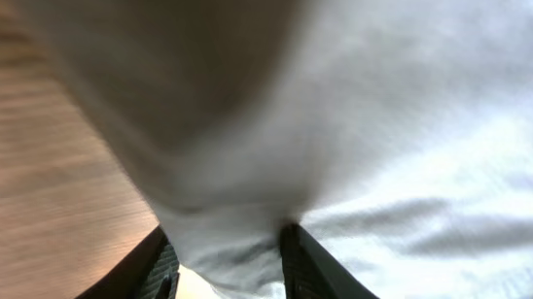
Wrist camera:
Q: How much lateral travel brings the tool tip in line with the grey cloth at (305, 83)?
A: 2.7 cm to the right
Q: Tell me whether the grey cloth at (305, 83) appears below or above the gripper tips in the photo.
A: Above
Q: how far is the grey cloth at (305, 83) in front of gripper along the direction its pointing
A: 4.2 cm
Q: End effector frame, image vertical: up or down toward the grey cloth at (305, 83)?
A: Up
